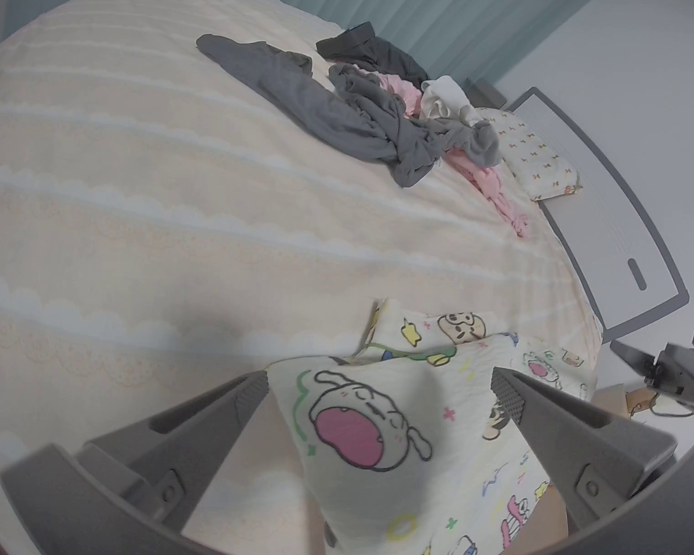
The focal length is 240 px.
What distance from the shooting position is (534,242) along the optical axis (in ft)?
1.705

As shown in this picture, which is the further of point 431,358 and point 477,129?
point 477,129

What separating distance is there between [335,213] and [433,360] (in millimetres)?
142

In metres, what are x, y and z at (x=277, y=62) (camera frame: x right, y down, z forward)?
(-0.094, -0.257, 0.218)

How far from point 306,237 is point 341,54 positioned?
1.550 feet

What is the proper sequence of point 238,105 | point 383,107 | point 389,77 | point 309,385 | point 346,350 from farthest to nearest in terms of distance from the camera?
1. point 389,77
2. point 383,107
3. point 238,105
4. point 346,350
5. point 309,385

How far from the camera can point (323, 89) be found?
0.232m

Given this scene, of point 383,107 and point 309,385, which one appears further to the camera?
point 383,107

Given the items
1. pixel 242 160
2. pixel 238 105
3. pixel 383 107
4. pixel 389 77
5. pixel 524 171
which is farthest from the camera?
pixel 524 171

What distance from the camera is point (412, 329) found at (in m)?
0.172

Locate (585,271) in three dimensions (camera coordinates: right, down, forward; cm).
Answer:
(109.2, -0.3, 76.9)

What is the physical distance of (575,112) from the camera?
729 mm

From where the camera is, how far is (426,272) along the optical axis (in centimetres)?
22.8

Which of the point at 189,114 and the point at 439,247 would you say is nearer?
the point at 189,114

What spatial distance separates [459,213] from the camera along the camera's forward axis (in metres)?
0.327

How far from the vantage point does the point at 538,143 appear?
0.875 meters

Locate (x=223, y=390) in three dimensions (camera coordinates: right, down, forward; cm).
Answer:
(-4.4, 4.0, 7.6)

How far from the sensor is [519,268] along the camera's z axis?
37.2 centimetres

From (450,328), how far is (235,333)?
16.3 cm

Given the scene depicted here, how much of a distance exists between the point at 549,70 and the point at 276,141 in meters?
1.823

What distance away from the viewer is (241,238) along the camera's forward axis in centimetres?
15.2

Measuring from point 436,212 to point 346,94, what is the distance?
0.213 meters

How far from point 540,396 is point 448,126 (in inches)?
18.88
